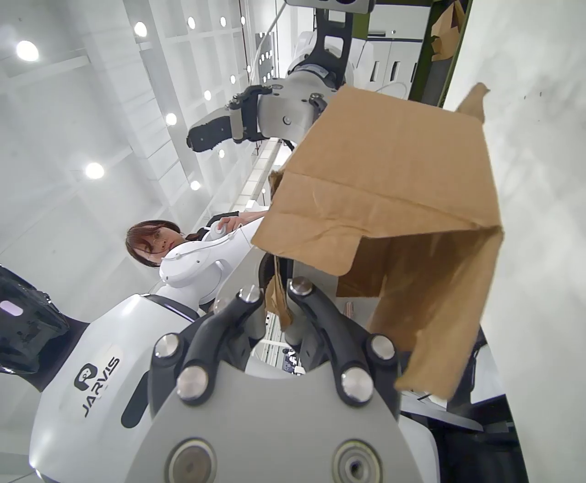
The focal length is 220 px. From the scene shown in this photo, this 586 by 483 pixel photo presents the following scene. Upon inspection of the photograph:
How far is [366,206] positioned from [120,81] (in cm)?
478.3

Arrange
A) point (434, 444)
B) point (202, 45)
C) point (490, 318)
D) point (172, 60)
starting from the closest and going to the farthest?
1. point (490, 318)
2. point (434, 444)
3. point (172, 60)
4. point (202, 45)

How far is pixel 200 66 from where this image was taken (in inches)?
172.65

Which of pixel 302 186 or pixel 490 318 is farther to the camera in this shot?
pixel 490 318

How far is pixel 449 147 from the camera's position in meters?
0.088

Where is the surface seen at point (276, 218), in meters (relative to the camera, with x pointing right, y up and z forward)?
(-0.005, 0.004, 0.078)

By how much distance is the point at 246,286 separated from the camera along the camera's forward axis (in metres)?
0.085

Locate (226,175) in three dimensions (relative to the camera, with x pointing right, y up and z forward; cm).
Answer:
(-159.8, 134.0, 551.5)

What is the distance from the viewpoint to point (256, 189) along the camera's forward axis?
19.617ft

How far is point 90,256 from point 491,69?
456.4 centimetres

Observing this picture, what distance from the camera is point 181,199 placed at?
4470mm

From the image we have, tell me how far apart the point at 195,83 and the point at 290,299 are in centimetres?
557.0

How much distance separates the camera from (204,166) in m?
4.816

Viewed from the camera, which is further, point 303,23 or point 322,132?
point 303,23

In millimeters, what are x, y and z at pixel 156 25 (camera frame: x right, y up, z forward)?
(-2284, 3465, 3457)

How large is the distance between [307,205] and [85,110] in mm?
4537

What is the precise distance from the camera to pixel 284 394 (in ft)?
0.177

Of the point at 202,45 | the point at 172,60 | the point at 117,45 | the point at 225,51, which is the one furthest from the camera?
the point at 225,51

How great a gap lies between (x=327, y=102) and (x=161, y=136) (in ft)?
15.681

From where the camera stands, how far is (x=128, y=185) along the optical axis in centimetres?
365.7

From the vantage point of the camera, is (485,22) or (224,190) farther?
(224,190)

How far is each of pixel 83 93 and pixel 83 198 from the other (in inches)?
60.77

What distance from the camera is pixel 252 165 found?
6.372 meters
